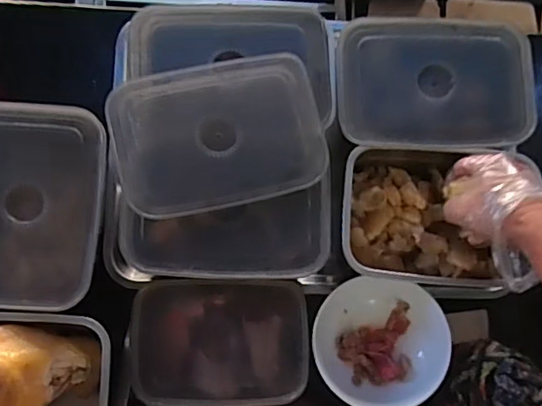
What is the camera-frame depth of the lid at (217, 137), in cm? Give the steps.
Opposite edges: (113, 158), (321, 120)
Actual size parallel to the image plane ≈ 22.1 cm
Size in pixels = sqrt((321 - 113)^2 + (158 - 120)^2) = 211 px
Focal length ≈ 540 px
Distance from the camera = focal length * actual size / size in pixels = 540 * 22.1 / 211 = 56.6 cm
